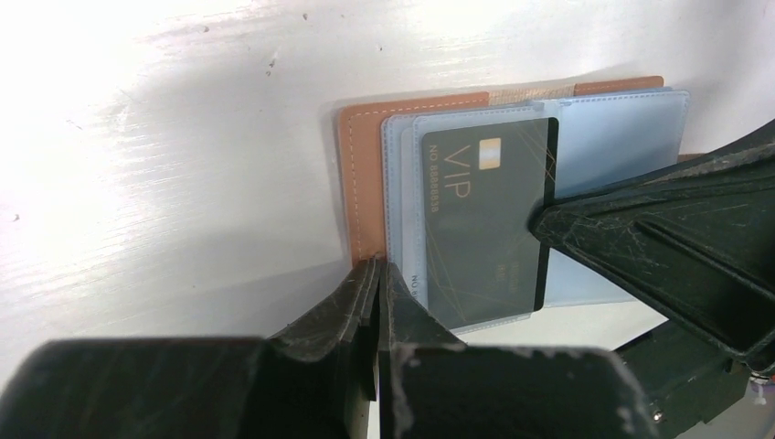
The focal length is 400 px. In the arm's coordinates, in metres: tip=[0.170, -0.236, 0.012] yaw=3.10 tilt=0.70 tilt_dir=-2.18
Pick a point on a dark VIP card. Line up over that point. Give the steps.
Dark VIP card: at (488, 162)
Going straight down, the gripper lands at: (375, 263)
Error right in the picture ≈ 0.042 m
Error up in the picture ≈ 0.038 m
Picture right, in the arm's axes = (cos(yaw), sin(yaw)) = (cos(3.10), sin(3.10)) = (-0.999, 0.042)
Picture up, in the arm's axes = (-sin(yaw), cos(yaw)) = (-0.042, -0.999)
Move = error right · picture right + error up · picture up = 0.042 · (-0.999, 0.042) + 0.038 · (-0.042, -0.999) = (-0.044, -0.036) m
Target = tip + move = (0.170, -0.236) + (-0.044, -0.036) = (0.126, -0.272) m
Distance to move = √((-0.044)² + (-0.036)²) = 0.057 m
Lined up before moving (within 0.02 m)? 0.057 ≥ 0.02, so no
